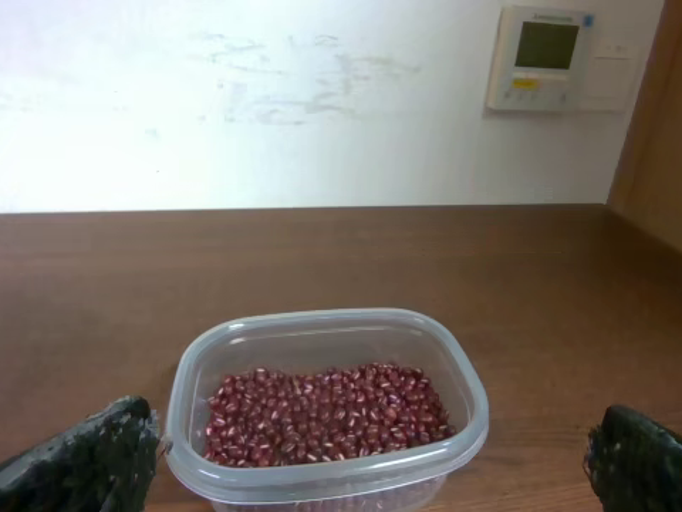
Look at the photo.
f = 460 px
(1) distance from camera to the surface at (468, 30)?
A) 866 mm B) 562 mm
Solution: B)
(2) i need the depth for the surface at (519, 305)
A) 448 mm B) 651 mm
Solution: A)
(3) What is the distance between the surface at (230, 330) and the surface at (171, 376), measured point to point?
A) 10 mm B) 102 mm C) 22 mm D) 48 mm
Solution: B)
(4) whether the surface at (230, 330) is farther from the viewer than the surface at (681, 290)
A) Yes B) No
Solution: B)
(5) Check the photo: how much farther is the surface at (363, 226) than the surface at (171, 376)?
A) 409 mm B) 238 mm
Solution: B)
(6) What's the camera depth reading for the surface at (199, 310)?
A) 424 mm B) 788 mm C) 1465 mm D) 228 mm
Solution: A)
